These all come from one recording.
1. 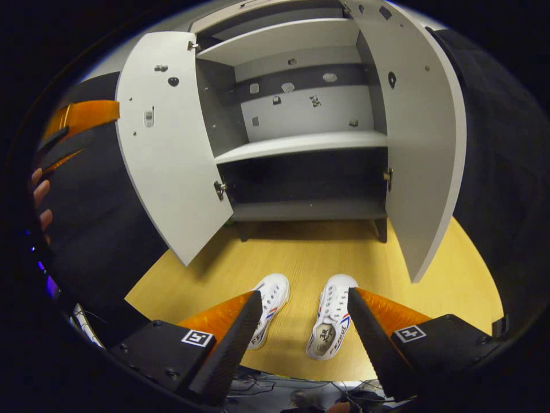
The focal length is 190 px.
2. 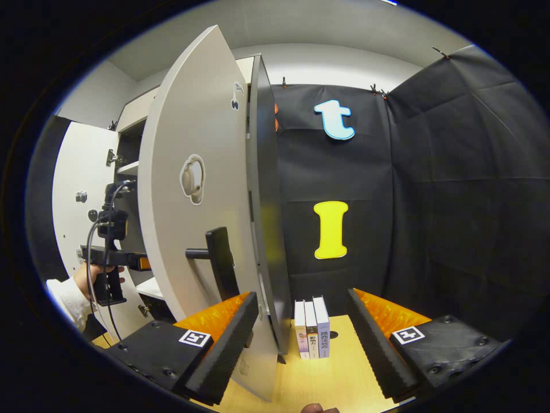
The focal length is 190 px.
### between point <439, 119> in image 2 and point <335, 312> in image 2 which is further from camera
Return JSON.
{"result": "point <335, 312> in image 2"}

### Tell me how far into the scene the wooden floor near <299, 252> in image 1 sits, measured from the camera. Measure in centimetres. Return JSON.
{"result_cm": 52.0}

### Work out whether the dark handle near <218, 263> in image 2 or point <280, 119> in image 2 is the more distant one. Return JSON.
{"result": "point <280, 119> in image 2"}

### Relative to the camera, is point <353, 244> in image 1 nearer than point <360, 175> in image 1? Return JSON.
{"result": true}

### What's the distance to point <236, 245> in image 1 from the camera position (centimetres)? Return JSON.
{"result_cm": 61.5}

